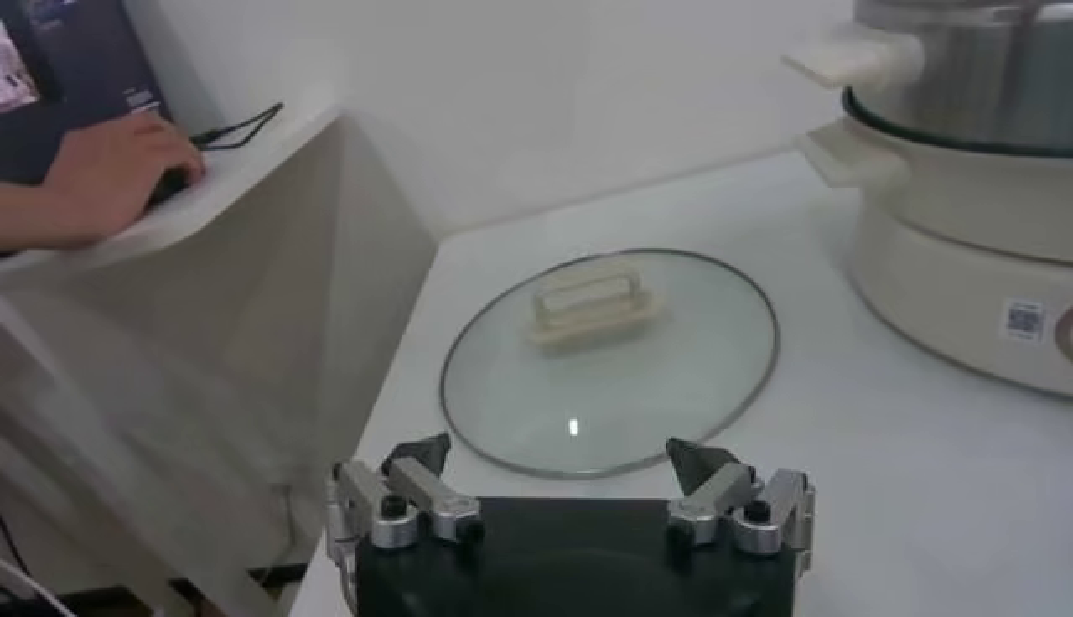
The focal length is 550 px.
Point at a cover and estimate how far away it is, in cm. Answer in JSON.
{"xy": [562, 455], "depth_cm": 37.0}
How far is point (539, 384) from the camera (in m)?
0.437
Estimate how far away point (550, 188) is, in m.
0.707
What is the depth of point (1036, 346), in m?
0.291
